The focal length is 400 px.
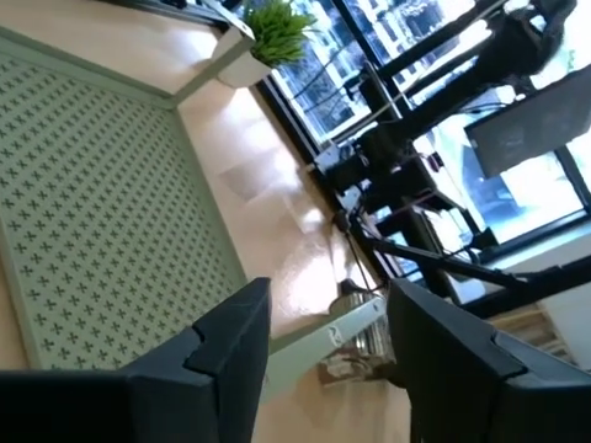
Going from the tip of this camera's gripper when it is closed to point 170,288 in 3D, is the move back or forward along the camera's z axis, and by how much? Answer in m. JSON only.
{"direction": "forward", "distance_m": 0.234}

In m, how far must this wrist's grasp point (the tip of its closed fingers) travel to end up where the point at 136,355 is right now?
0.229

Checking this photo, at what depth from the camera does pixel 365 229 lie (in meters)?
0.798

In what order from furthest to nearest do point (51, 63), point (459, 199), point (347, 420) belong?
point (459, 199)
point (347, 420)
point (51, 63)

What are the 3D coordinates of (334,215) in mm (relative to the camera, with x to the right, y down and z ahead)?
(72, -10, 748)

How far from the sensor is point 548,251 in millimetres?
3164

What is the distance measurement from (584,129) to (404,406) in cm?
119.4

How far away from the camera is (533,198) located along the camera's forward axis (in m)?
3.328

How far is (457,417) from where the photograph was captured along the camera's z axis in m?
0.070

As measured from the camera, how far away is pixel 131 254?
32.4 centimetres

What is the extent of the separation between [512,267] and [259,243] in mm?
3384

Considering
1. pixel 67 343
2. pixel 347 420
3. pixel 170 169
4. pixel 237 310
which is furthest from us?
pixel 347 420

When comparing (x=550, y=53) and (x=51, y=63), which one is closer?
(x=51, y=63)

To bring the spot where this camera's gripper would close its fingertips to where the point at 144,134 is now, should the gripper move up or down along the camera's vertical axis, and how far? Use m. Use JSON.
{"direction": "up", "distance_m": 0.110}

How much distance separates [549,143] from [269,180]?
3.828 feet

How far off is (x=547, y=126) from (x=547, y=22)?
2.566 feet

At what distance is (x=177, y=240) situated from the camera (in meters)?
0.379

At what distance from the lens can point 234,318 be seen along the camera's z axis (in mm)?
78

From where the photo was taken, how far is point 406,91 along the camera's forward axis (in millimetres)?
1212

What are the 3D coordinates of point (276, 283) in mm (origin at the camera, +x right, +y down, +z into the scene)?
(-24, 76, 489)

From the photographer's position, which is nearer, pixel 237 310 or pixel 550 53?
pixel 237 310

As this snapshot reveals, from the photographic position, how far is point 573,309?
3116mm

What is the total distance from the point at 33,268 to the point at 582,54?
12.041 feet

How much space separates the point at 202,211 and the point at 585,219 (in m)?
3.685

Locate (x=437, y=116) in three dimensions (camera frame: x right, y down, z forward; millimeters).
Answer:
(240, -178, 677)

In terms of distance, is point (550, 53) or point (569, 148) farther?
point (569, 148)

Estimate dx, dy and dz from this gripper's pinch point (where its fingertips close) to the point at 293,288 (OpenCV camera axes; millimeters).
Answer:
(-12, 67, 407)
